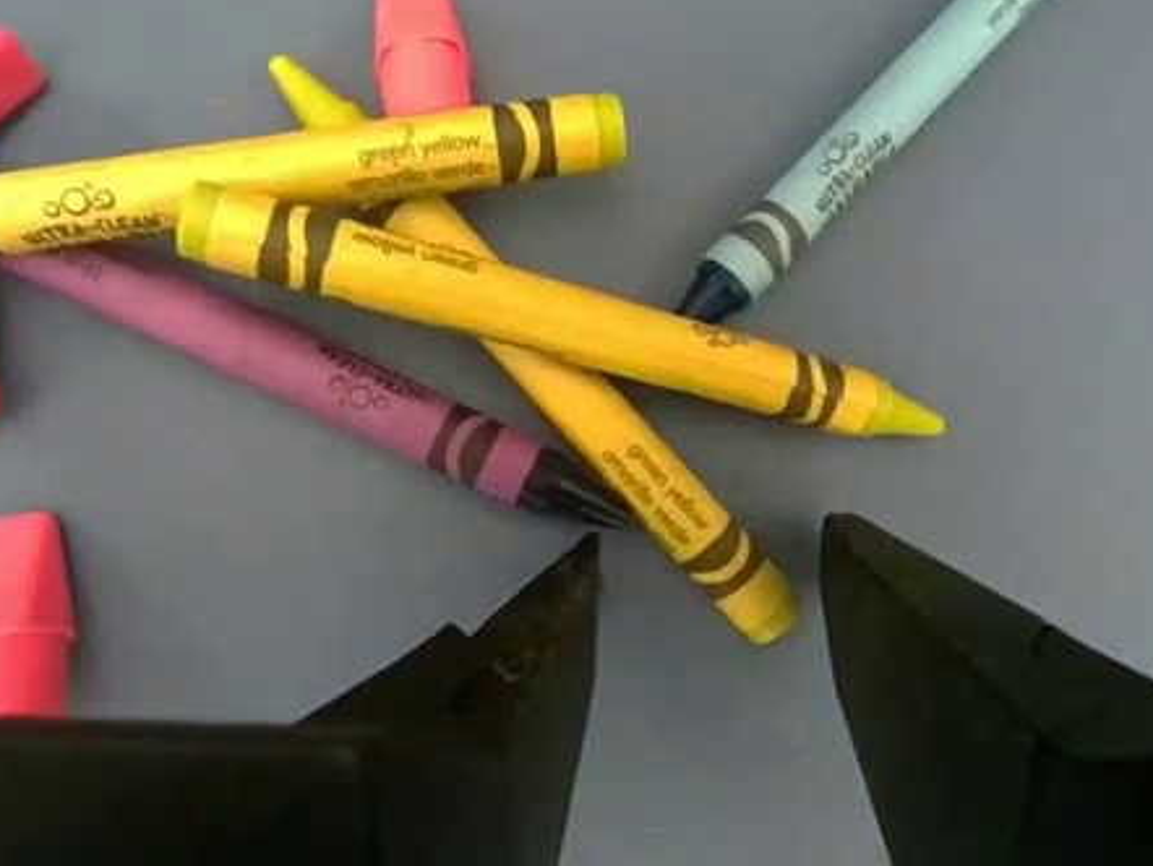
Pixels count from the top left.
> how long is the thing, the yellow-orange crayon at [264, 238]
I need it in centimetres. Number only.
9.1
